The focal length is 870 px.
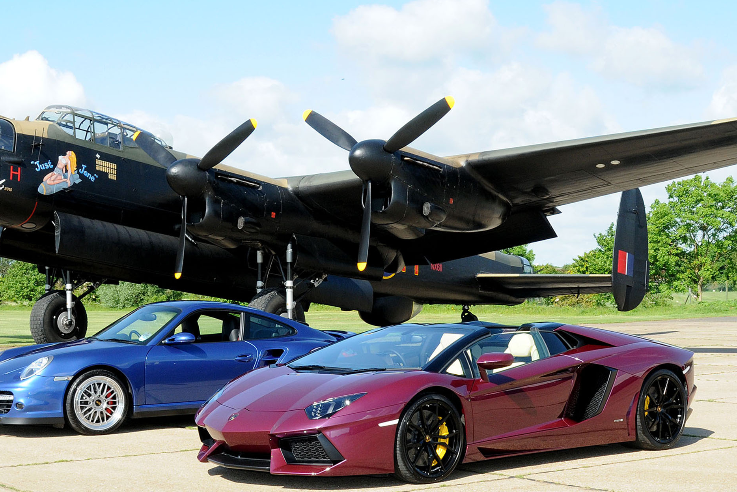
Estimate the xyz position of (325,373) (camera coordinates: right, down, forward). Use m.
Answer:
(-0.35, 1.05, 7.12)

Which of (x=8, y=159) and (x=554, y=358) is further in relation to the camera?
(x=8, y=159)

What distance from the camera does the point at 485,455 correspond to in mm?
6899

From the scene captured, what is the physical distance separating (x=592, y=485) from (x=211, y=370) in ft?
15.9

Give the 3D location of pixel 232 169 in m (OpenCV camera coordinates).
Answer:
(-3.04, -1.71, 19.58)

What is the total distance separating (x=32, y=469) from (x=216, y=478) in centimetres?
160

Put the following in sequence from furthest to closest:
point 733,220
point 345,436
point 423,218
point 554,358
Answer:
1. point 733,220
2. point 423,218
3. point 554,358
4. point 345,436

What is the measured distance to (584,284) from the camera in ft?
86.1

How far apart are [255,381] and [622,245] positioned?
666 inches

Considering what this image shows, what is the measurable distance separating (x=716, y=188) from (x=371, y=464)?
73.8 metres

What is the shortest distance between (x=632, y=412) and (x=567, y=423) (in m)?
0.74

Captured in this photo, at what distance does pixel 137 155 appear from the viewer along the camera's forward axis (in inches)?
813

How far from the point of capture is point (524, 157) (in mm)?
18223

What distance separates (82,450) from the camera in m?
8.12

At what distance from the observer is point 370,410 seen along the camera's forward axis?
247 inches

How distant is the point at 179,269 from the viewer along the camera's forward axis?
64.2ft

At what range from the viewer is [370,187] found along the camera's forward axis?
1788 cm

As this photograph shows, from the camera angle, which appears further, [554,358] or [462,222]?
[462,222]

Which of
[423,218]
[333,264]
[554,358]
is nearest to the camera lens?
[554,358]

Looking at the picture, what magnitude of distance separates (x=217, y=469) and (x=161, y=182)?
14.7 meters

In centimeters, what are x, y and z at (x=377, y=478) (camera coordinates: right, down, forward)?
(7, 181, 672)

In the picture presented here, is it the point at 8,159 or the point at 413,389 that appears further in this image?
the point at 8,159

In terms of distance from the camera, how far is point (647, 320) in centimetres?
4554
